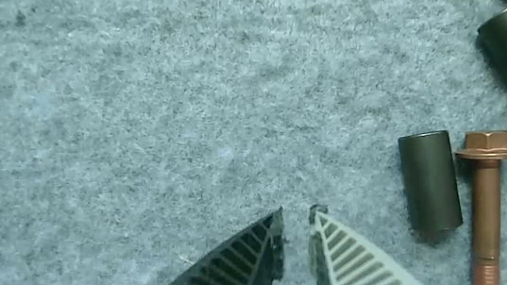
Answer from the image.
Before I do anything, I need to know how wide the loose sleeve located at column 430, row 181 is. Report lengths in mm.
Approximately 17 millimeters
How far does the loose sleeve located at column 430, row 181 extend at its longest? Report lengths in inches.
Approximately 1.3 inches
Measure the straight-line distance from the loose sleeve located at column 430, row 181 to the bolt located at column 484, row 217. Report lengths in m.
Approximately 0.024 meters
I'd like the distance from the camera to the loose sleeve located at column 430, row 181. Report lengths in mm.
Approximately 146 millimeters
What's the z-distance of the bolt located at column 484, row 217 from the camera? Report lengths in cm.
Approximately 15.0 centimeters
